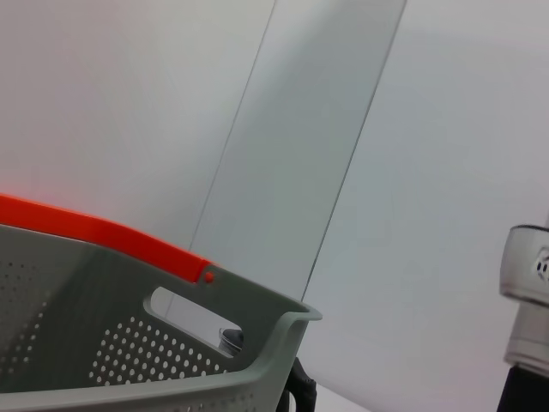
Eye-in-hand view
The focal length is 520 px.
(1) Estimate the real-world distance between point (36, 374) and the orange strip at (103, 236). Round it.
Solution: 13 cm.
(2) When you look at this picture and think about how far things are from the camera, which would you say is nearer, the orange strip at (103, 236) or point (237, 118)?
Solution: The orange strip at (103, 236).
(3) distance point (68, 151) and point (108, 15)
Round it.
Solution: 12 cm.
(4) Can you tell me which is farther away, point (68, 151) or point (201, 95)?
Solution: Point (201, 95).
(5) What's the range from the camera to point (145, 231)? Round it.
Solution: 57 cm.
(6) If you stretched a string from point (237, 118) straight to point (145, 231), how long would it be? Round it.
Solution: 18 cm.
(7) Tell me the distance between point (34, 178) and point (201, 95). Round it.
Solution: 21 cm.
(8) Need depth of point (108, 15) from the camera. Round it.
Solution: 46 cm.
